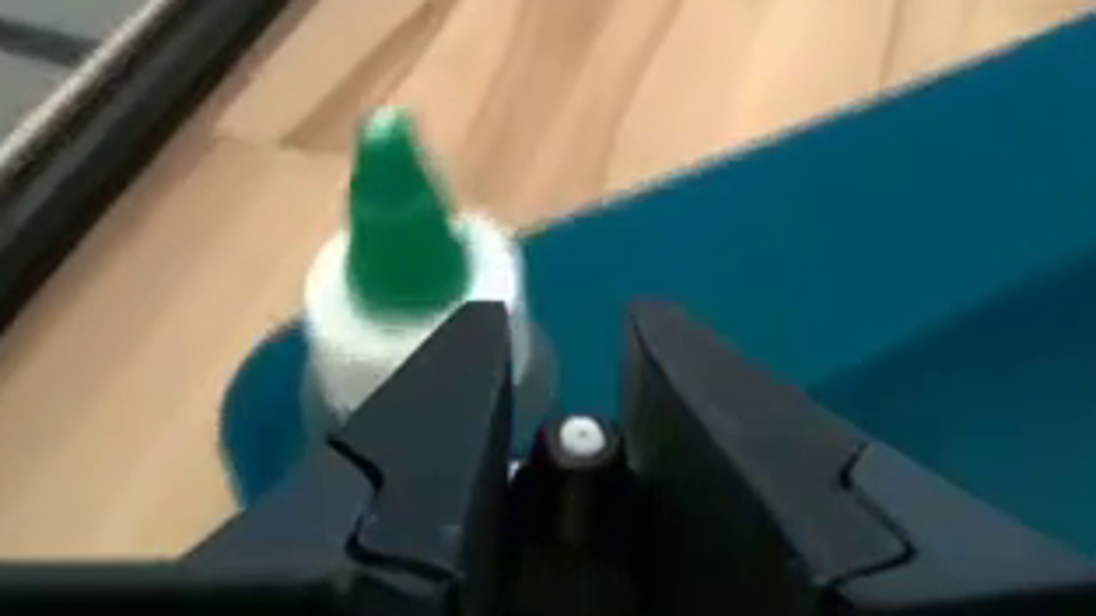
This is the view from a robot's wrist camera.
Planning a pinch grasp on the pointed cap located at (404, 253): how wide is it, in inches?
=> 0.4 in
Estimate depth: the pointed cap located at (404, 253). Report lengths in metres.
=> 0.123 m
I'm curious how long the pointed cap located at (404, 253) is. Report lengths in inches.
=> 0.9 in
